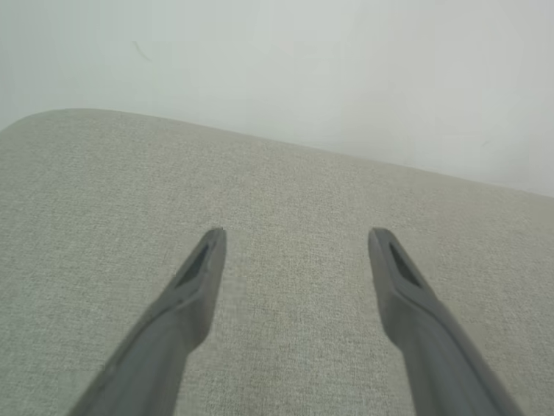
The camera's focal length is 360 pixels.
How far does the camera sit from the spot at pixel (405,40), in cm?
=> The camera sees the spot at pixel (405,40) at a depth of 50.6 cm.
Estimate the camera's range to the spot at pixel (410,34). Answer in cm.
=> In camera coordinates, the spot at pixel (410,34) has a depth of 50.1 cm.
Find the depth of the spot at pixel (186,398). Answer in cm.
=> In camera coordinates, the spot at pixel (186,398) has a depth of 19.1 cm.
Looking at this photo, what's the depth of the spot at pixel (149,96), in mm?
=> The spot at pixel (149,96) appears at a camera distance of 585 mm.
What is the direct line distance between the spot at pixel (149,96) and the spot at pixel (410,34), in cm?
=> The distance of the spot at pixel (149,96) from the spot at pixel (410,34) is about 41.4 cm.
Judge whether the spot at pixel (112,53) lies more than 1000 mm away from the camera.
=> no
